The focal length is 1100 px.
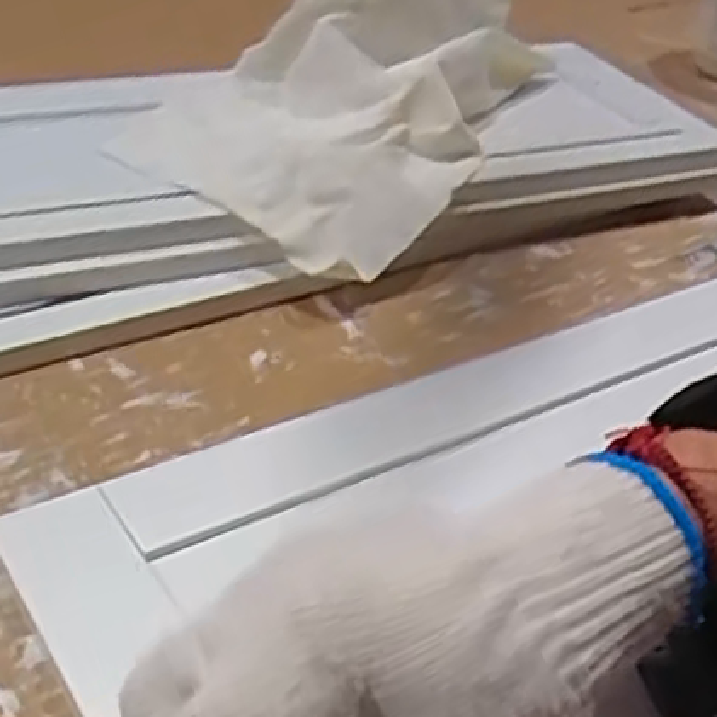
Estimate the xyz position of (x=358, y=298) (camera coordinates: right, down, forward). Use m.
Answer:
(0.000, -0.028, 0.521)

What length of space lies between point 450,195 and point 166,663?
340mm

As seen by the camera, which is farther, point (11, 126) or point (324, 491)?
point (11, 126)

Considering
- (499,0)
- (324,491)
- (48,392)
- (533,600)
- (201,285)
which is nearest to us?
(533,600)

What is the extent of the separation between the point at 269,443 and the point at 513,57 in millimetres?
365

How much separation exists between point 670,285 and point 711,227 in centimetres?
8.4

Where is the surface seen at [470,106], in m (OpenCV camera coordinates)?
(0.064, -0.144, 0.627)

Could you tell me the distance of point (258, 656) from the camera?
0.22 m

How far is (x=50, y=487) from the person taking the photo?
15.88 inches

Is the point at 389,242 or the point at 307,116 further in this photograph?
the point at 307,116

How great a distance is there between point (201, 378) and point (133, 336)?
0.128 ft

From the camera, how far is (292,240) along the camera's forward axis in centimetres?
50.3

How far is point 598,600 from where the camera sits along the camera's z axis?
9.49 inches

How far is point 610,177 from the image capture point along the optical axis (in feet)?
1.95

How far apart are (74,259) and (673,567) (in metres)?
0.32

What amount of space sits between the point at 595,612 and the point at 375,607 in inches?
2.02

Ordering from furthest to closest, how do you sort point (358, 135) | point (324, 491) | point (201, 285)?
point (358, 135)
point (201, 285)
point (324, 491)

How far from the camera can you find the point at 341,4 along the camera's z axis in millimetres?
608

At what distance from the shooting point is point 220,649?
0.764 ft

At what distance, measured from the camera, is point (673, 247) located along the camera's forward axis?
1.927ft

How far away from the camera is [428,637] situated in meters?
0.22

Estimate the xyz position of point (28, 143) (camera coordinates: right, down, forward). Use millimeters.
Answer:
(-170, -110, 575)

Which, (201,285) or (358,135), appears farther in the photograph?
(358,135)
